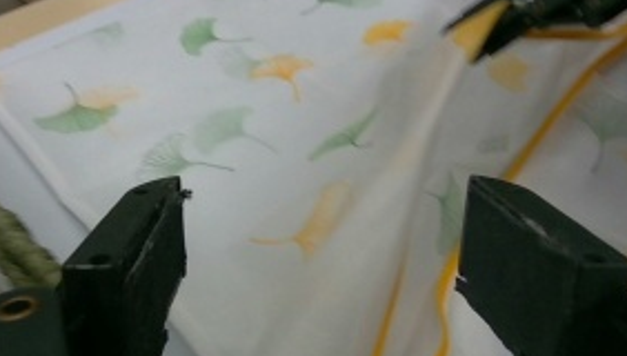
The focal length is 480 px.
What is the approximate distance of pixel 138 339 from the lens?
0.235 feet

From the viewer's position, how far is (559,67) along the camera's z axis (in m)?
0.386

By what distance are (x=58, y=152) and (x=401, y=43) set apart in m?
0.280

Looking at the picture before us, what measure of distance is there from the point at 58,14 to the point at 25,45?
72 millimetres

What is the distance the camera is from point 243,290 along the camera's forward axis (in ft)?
0.814

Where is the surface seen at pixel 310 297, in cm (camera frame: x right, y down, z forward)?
(-0.2, 6.1, 24.8)

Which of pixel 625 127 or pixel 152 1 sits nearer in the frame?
pixel 625 127

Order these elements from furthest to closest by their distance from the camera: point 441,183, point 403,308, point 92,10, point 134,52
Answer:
point 92,10 > point 134,52 > point 441,183 > point 403,308

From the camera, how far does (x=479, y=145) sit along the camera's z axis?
328 mm

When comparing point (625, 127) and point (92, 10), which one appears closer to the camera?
point (625, 127)

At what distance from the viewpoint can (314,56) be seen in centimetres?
39.0

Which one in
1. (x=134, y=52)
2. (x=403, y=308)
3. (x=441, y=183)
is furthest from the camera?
(x=134, y=52)

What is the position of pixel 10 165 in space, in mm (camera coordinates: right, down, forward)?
(-193, -8, 293)

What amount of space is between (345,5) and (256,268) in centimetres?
29.0

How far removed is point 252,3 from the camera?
442mm

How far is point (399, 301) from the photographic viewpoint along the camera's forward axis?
24.6 centimetres

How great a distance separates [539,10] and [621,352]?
195mm

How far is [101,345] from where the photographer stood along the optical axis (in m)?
0.068

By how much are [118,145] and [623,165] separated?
0.327 metres

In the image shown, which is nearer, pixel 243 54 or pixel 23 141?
pixel 23 141

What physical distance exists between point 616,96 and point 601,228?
0.132m

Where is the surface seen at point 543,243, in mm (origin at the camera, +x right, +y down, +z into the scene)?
(35, 10, 76)

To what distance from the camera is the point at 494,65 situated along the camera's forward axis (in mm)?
388
